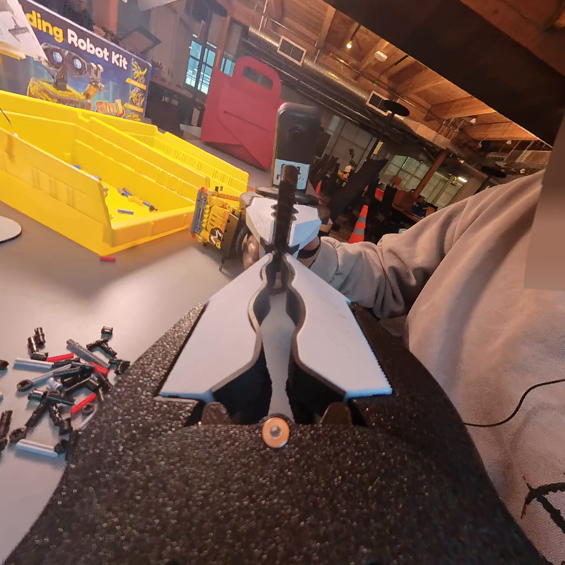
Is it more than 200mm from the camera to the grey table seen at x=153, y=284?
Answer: Yes.
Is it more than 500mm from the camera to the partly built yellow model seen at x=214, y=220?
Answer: No.
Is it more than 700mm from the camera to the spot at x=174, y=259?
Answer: No.
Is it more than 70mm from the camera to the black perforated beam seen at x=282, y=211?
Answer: Yes.
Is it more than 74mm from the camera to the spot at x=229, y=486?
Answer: No.
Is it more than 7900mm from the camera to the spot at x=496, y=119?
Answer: No.
